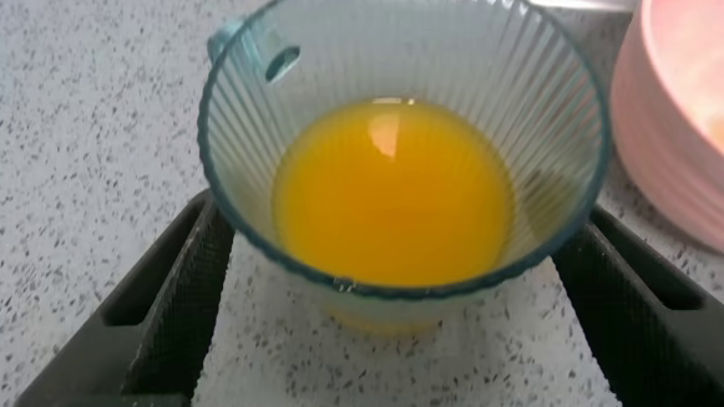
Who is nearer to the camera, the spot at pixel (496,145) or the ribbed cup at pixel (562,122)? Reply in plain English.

The nearer to the camera, of the spot at pixel (496,145) and the ribbed cup at pixel (562,122), is the ribbed cup at pixel (562,122).

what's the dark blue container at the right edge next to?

it's pink, not dark blue, and it's next to the see-through cup

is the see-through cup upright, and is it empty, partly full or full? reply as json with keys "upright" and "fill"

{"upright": true, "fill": "partly full"}

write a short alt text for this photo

a robot gripper reaches around a clear ribbed cup of orange liquid on a speckled countertop.

